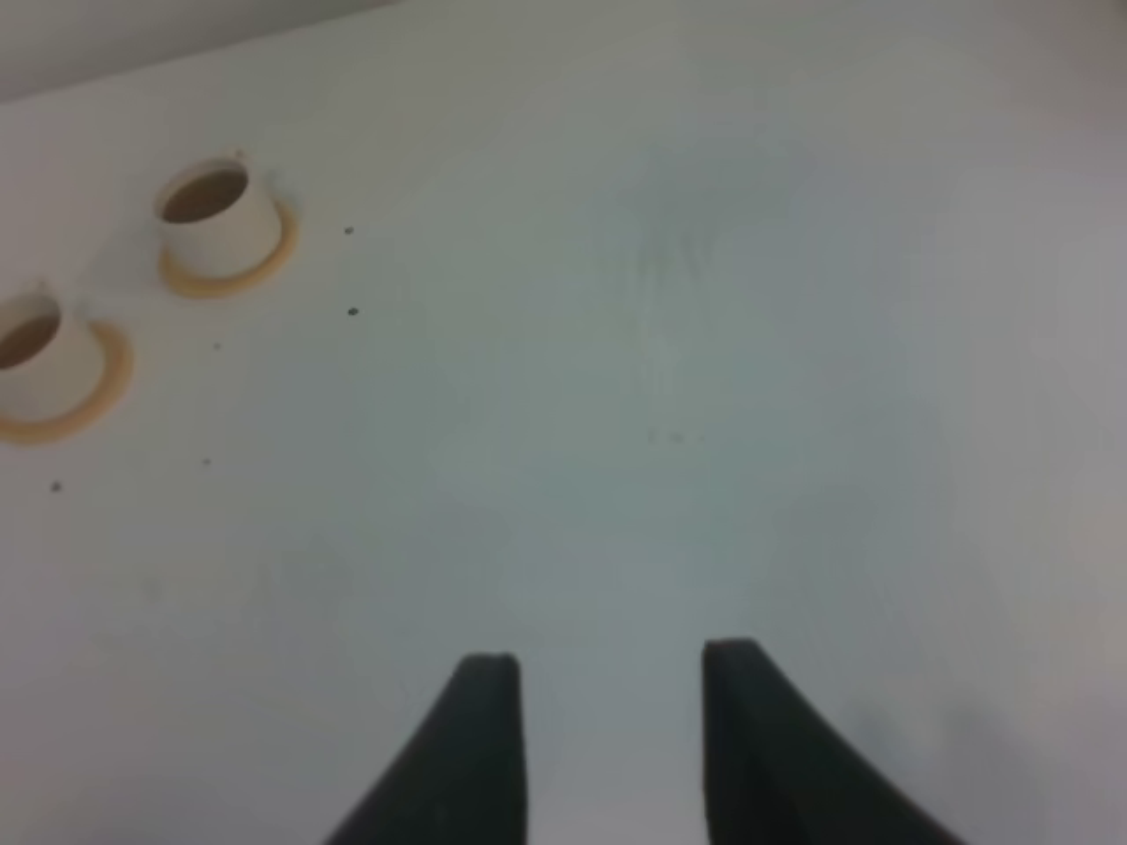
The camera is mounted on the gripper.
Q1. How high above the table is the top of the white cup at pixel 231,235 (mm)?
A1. Approx. 35 mm

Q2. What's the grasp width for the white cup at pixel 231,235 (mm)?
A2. Approx. 46 mm

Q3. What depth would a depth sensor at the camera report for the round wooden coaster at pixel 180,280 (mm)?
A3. Approx. 455 mm

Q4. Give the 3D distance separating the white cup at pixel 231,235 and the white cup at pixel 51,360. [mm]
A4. Approx. 86 mm

